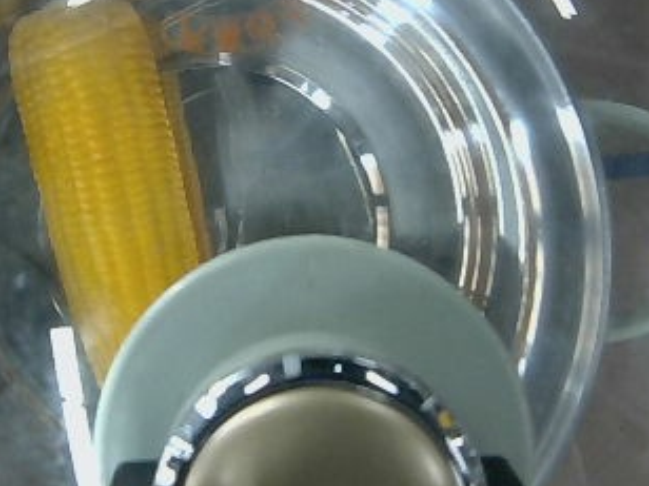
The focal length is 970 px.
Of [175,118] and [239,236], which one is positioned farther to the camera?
[239,236]

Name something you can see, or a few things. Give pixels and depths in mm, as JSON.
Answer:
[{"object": "corn", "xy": [110, 175], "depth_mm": 249}]

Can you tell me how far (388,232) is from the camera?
0.295m

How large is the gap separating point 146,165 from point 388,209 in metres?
0.078

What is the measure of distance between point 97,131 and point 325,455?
0.136 metres

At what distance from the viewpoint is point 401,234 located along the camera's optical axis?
29.5 cm

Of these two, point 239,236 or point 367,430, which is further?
point 239,236

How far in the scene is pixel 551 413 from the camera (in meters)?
0.284

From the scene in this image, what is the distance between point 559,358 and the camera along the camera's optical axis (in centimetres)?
28.7

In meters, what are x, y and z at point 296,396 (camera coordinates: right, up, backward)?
(-0.004, -0.021, -0.136)

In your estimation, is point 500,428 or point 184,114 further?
point 184,114

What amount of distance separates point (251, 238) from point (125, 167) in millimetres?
53

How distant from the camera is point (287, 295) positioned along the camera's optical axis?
156 millimetres

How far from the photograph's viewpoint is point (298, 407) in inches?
5.34

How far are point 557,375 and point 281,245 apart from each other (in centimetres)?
15.0

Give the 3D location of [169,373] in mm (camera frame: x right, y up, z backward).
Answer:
(-24, -20, -154)

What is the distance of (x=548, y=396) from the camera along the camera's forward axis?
0.935 feet

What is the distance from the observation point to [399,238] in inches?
11.63
